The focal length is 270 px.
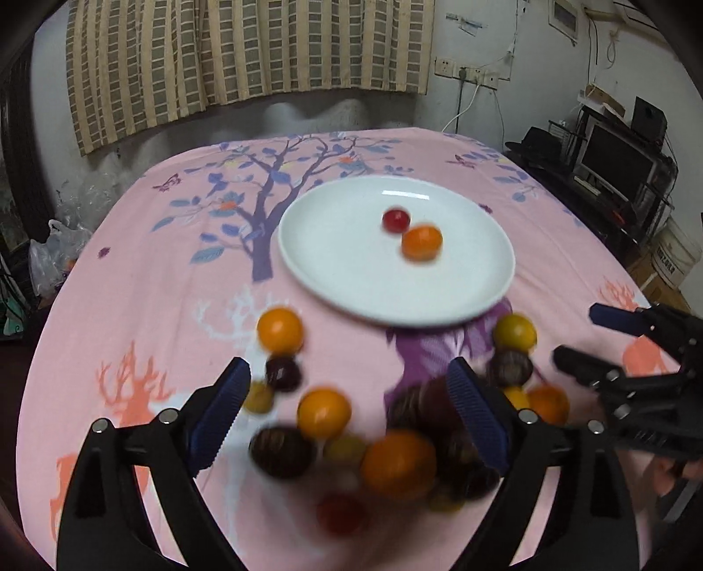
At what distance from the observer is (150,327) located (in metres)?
0.213

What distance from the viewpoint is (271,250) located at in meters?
0.297

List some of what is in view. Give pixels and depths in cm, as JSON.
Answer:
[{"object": "orange mandarin", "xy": [421, 243], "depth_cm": 26.2}, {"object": "pink printed tablecloth", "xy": [131, 286], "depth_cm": 24.6}, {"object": "small red cherry tomato", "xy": [395, 219], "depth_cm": 29.6}]

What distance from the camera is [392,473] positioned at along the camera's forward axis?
0.396 feet

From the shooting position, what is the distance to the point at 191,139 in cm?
81.4

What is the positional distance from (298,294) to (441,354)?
0.458ft

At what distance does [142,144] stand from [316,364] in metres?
1.174

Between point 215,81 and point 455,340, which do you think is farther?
point 215,81

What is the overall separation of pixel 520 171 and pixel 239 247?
23.41 inches

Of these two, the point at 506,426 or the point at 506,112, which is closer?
the point at 506,426

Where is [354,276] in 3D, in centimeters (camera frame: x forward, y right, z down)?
(26.3, 0.7, -1.2)

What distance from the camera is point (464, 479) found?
0.392 feet

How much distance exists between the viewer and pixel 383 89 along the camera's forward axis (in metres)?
0.731

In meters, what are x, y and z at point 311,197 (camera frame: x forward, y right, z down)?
(0.321, -0.045, -0.114)

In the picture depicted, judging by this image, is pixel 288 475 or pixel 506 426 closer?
pixel 506 426

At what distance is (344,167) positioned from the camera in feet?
1.442

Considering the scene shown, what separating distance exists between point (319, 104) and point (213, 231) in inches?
32.70

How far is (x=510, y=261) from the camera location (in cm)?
24.5
